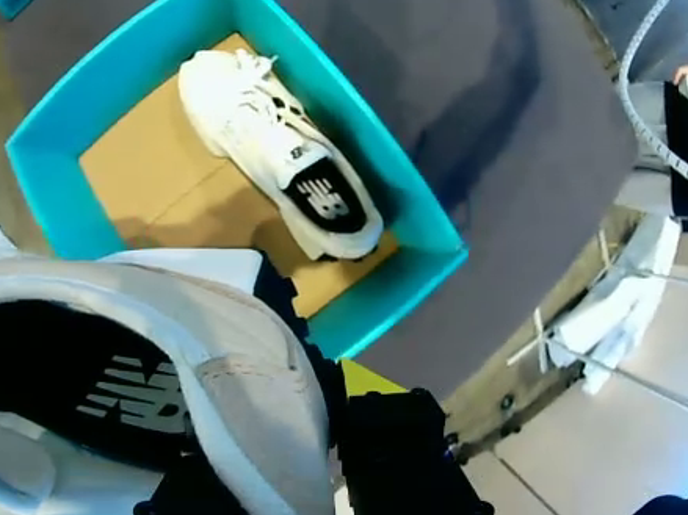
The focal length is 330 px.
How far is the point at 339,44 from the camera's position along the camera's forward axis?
378 millimetres

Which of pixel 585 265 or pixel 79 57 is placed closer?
pixel 79 57

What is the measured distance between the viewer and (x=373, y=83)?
0.392 meters

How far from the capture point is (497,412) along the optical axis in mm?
1425

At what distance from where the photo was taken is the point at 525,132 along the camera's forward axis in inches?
17.54

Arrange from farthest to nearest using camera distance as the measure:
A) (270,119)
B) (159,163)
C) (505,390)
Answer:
(505,390) → (159,163) → (270,119)

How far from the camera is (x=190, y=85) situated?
285mm

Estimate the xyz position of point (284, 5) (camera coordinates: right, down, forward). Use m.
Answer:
(-0.076, -0.348, 0.357)

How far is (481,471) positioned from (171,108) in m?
1.704

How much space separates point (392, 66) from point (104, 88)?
365 mm

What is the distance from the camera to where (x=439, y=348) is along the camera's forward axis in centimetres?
44.7

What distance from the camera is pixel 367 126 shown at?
26.7cm

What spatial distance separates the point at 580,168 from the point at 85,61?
734mm

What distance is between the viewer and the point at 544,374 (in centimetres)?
147.4

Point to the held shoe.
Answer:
(85, 367)

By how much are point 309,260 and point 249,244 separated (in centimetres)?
7.3

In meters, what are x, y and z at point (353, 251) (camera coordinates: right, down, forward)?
(0.008, -0.005, 0.290)
